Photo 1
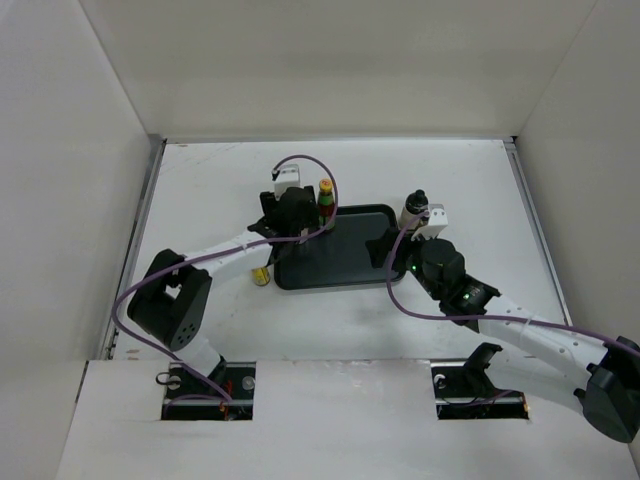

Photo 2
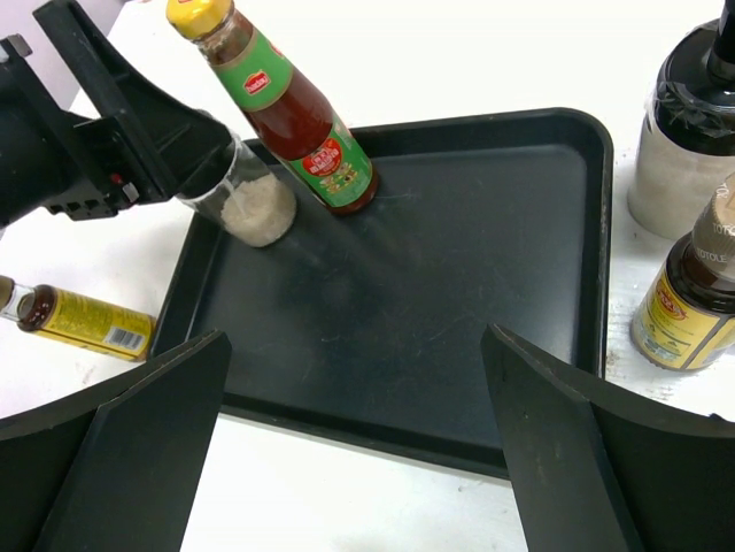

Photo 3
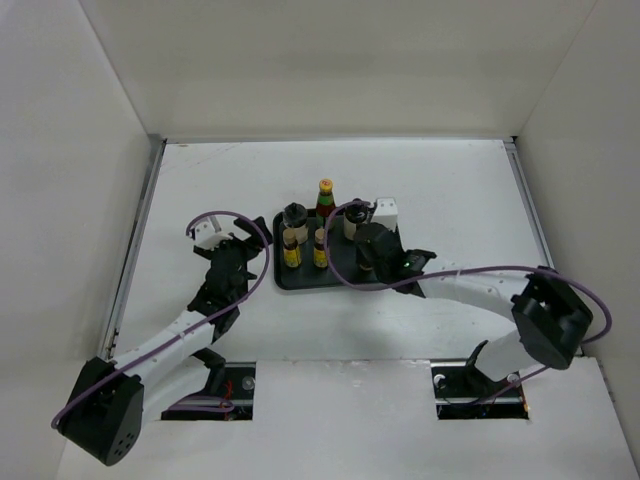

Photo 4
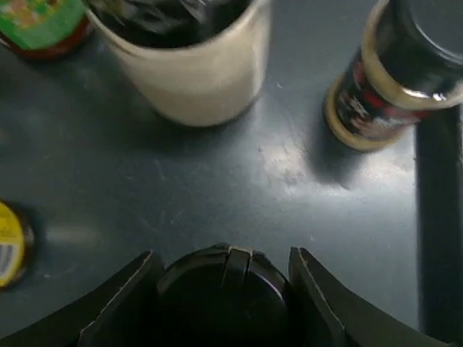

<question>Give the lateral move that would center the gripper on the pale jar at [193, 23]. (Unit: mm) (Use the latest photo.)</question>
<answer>8 millimetres left.</answer>
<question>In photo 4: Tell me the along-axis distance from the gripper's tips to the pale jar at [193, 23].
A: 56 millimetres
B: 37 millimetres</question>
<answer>B</answer>
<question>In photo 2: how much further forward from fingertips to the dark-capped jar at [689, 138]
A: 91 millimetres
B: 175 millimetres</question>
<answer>A</answer>
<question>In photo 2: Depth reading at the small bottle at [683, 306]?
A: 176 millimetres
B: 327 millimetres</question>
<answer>A</answer>
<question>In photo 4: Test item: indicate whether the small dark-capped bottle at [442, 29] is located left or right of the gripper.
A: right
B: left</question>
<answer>A</answer>
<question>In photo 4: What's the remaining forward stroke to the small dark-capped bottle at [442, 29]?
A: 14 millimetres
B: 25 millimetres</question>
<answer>B</answer>
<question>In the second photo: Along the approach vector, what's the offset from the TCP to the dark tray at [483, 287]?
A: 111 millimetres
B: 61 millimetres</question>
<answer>A</answer>
